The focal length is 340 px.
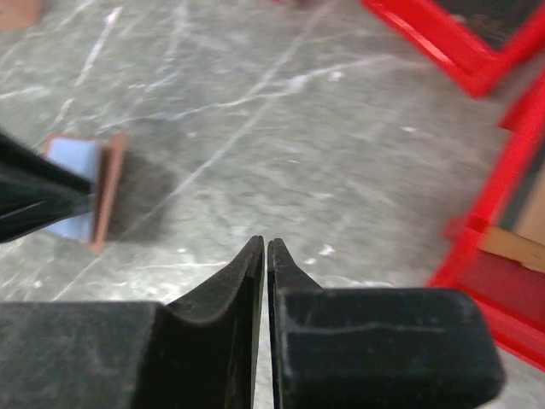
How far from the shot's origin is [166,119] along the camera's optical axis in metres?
0.329

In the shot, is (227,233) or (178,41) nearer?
(227,233)

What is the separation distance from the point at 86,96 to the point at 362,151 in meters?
0.298

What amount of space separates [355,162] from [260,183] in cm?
8.2

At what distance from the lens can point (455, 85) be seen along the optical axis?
254 millimetres

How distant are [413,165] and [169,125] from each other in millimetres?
225

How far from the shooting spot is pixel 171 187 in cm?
31.7

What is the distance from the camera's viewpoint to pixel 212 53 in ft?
1.060

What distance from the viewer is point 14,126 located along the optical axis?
0.390 m

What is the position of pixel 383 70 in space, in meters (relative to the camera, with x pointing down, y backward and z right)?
(-0.110, -0.272, 0.092)

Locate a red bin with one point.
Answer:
(503, 205)

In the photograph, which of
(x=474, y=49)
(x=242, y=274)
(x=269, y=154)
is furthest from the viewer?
(x=269, y=154)

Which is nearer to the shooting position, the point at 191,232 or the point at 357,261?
the point at 357,261

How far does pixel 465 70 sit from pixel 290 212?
16.1 cm

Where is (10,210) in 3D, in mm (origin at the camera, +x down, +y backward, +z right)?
(5, -262, -203)

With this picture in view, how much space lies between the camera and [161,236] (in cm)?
31.3

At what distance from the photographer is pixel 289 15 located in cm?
30.4

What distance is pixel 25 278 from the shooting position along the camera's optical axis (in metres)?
0.355
